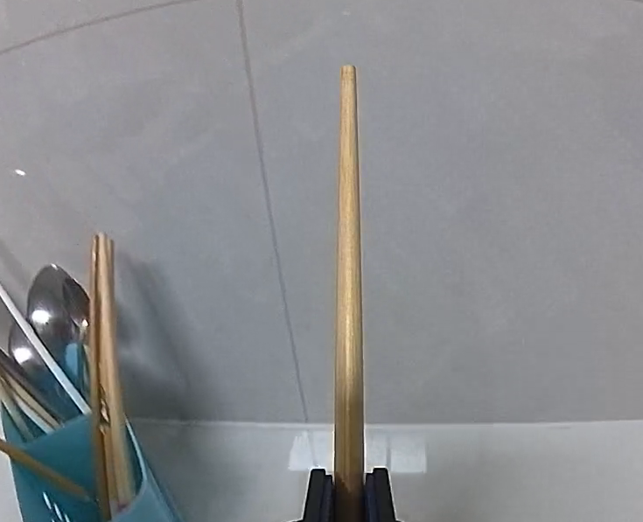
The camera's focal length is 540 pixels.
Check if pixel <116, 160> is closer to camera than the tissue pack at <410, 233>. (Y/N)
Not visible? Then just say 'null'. null
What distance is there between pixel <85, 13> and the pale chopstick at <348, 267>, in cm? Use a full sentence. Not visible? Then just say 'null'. Pixel <85, 13> and the pale chopstick at <348, 267> sit about 24.4 cm from each other.
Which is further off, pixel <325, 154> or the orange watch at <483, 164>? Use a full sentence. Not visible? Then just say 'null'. null
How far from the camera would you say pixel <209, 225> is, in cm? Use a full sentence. The range from the camera to pixel <209, 225> is 34.4 cm.
